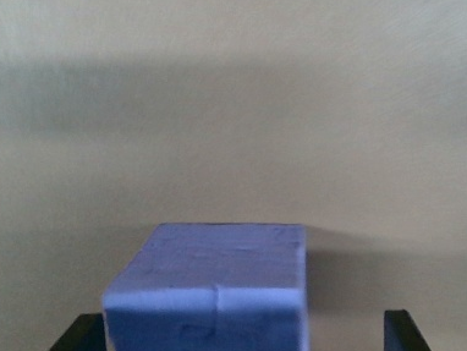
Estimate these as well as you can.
Query: How far across, left or right, is the purple block at x=212, y=340 from the jaws? Tell me briefly.
Result: Something like 0.3 in left.
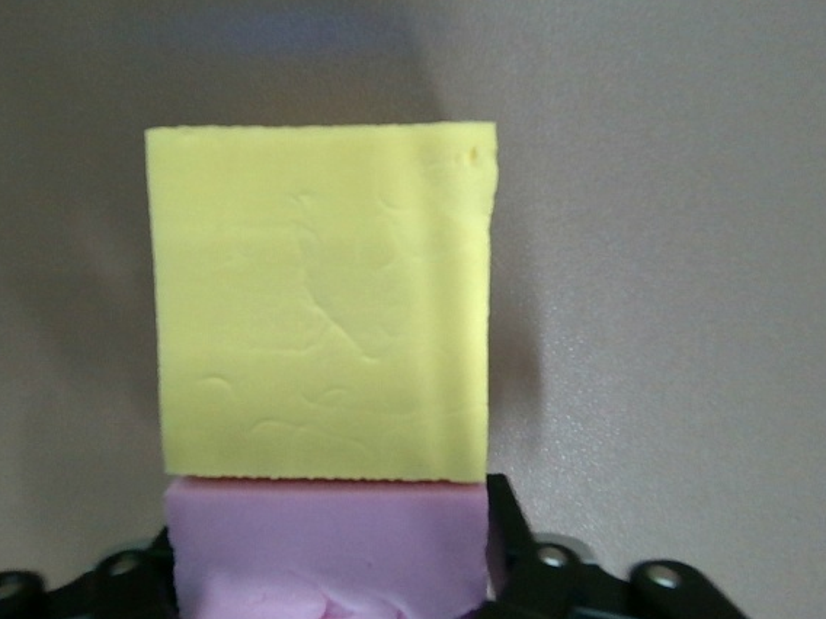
Query: How far across, left or right, is the yellow block at x=320, y=301 from the jaws? Tell me briefly.
Result: Something like 0.1 in left.
